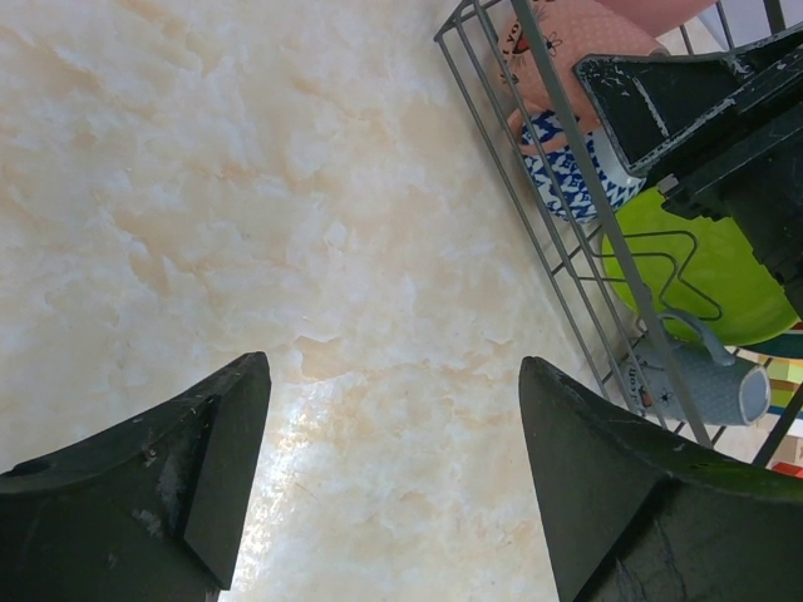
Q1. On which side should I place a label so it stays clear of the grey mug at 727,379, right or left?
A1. left

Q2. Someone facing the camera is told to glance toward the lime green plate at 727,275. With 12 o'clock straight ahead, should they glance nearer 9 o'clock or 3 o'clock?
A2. 9 o'clock

